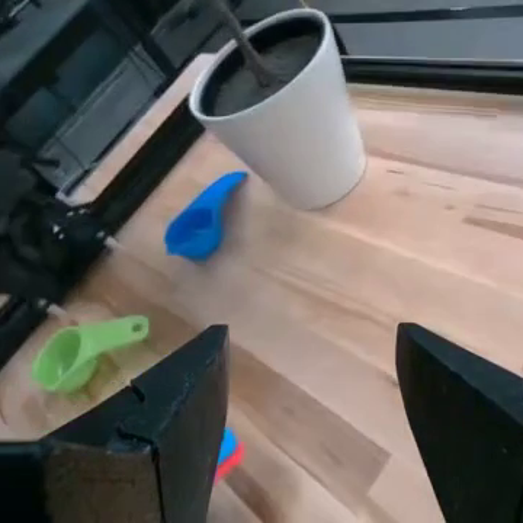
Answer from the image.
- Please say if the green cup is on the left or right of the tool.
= left
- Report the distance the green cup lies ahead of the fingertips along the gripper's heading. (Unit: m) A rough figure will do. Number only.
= 0.32
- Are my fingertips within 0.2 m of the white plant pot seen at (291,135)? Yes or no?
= no
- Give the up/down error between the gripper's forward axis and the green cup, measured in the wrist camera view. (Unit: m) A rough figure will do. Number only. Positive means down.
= +0.21
